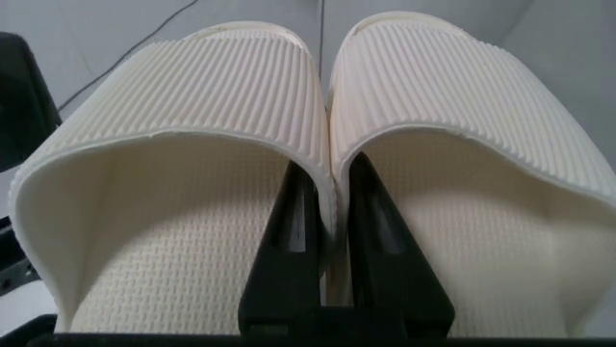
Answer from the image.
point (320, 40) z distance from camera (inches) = 16.0
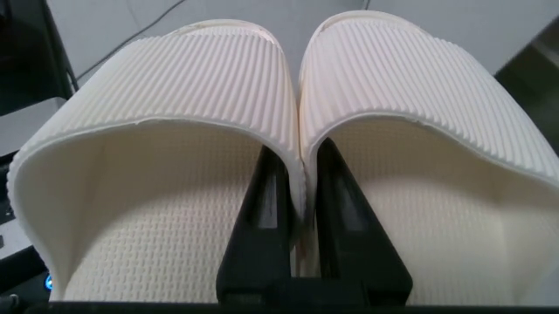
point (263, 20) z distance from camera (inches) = 35.4
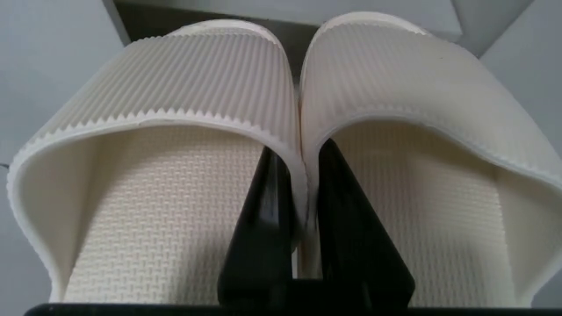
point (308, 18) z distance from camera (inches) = 8.7
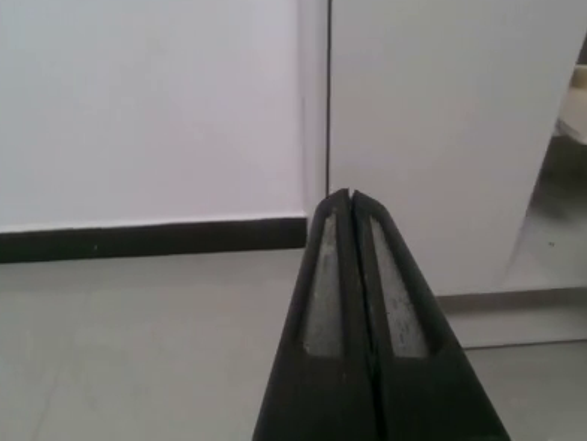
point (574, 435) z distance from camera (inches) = 25.0
